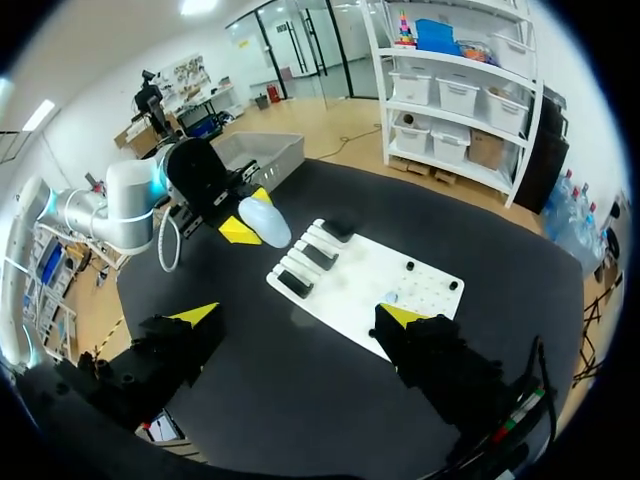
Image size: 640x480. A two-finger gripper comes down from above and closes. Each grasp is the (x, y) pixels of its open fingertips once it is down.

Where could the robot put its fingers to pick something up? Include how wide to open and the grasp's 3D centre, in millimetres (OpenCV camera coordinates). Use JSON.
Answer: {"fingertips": [[314, 270], [328, 252]], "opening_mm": 41, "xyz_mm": [24, 46, 343]}

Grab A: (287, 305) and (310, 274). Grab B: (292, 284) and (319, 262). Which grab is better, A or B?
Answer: A

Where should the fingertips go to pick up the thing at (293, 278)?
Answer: [[291, 300], [307, 279]]

